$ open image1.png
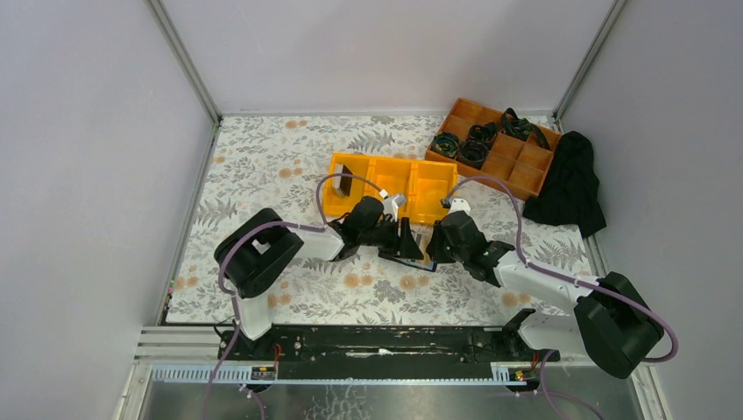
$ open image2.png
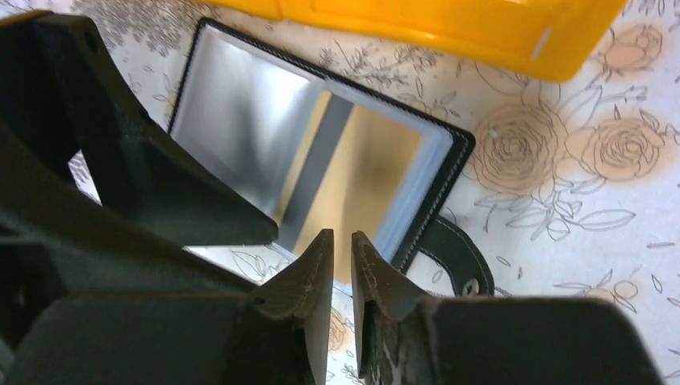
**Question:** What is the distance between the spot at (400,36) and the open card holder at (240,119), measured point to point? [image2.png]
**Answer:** 4 inches.

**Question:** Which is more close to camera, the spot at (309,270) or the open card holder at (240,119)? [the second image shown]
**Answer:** The spot at (309,270).

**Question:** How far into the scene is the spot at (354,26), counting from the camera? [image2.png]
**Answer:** 6 inches.

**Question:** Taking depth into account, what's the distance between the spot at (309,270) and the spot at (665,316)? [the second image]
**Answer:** 6 inches.

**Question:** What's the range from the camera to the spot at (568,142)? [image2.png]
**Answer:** 6 inches.

